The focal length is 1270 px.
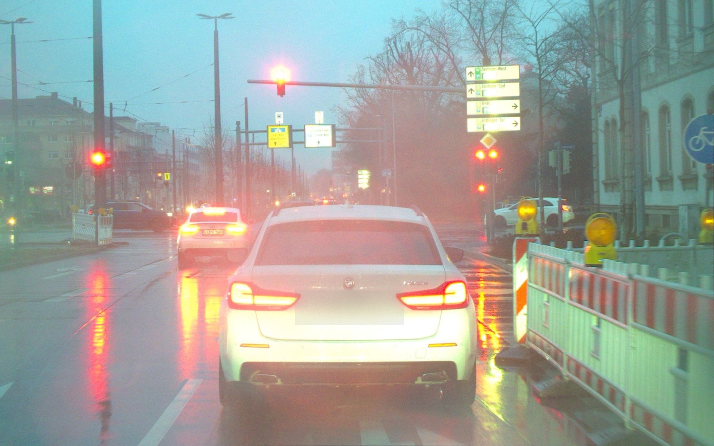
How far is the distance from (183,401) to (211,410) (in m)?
0.18

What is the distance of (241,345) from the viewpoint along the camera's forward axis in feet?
26.4

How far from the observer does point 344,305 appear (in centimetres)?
802

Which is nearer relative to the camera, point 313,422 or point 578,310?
point 313,422

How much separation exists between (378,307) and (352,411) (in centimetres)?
66

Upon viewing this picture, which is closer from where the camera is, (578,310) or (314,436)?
(314,436)

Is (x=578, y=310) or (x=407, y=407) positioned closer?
(x=407, y=407)

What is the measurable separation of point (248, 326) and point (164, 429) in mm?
817

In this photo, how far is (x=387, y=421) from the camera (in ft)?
26.0

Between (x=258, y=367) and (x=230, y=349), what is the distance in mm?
207

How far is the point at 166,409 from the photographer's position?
793 cm

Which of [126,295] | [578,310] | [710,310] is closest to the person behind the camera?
[710,310]

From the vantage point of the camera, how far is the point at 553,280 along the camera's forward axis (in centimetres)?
1142

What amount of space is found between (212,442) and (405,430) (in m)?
1.21

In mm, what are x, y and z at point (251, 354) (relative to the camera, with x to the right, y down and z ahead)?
(-647, 848, 7988)

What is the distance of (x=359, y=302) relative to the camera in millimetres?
8012

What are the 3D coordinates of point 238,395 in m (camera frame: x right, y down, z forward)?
(-0.73, 1.10, 7.98)

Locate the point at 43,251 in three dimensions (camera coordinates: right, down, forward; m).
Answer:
(-8.86, 0.94, 36.29)

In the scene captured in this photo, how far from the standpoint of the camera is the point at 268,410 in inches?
312

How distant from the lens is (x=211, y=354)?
790 centimetres

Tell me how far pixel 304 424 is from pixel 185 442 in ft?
2.48

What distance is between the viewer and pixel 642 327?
25.1 ft

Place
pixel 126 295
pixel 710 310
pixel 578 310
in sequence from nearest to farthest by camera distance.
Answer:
pixel 710 310
pixel 126 295
pixel 578 310
